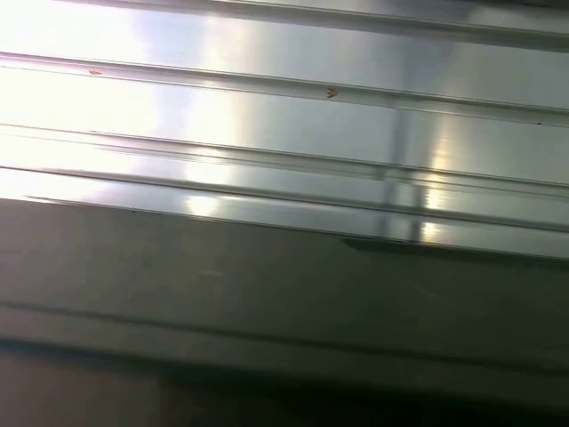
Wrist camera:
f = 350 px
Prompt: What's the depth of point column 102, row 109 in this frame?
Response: Its depth is about 0.198 m.

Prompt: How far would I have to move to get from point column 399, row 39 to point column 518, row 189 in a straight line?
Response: Somewhere around 0.112 m.

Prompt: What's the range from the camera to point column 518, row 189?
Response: Maybe 0.206 m.

